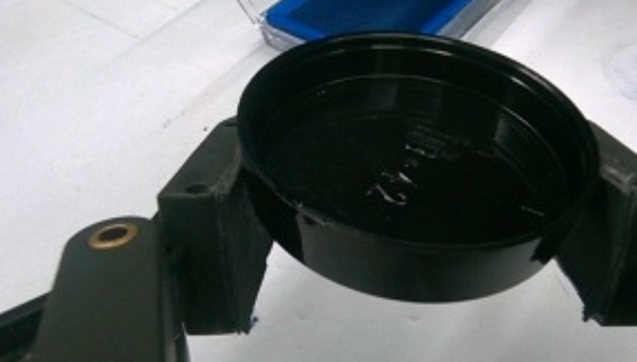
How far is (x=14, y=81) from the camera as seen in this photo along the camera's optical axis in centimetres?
29.6

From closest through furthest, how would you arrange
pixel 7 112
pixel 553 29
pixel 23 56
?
1. pixel 553 29
2. pixel 7 112
3. pixel 23 56

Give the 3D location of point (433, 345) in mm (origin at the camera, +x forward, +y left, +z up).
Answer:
(142, -35, -50)

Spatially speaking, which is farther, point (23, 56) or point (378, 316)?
point (23, 56)

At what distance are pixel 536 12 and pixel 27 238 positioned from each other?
24.9 cm

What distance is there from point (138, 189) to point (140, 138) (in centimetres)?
3.2

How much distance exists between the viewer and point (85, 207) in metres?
0.216

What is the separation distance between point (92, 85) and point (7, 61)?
0.076m

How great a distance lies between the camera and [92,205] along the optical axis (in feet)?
0.708

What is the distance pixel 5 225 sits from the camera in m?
0.221

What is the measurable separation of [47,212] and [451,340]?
17.6 cm

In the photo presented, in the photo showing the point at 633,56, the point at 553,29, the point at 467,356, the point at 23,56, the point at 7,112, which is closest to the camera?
the point at 467,356

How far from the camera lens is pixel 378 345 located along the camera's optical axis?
14.7cm

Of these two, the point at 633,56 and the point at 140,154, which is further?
the point at 140,154

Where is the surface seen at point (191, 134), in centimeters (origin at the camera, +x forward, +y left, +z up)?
(22.9, 5.7, 2.1)

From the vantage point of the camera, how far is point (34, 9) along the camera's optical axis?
1.143 feet

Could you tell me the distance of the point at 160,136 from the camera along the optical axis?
0.233 metres

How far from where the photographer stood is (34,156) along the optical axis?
0.808ft

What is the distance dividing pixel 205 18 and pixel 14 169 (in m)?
0.127

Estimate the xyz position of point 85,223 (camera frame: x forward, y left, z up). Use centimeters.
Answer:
(21.0, 9.4, -1.7)

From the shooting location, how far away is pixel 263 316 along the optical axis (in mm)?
164

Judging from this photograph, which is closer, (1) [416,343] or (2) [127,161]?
(1) [416,343]

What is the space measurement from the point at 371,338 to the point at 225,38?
7.48 inches
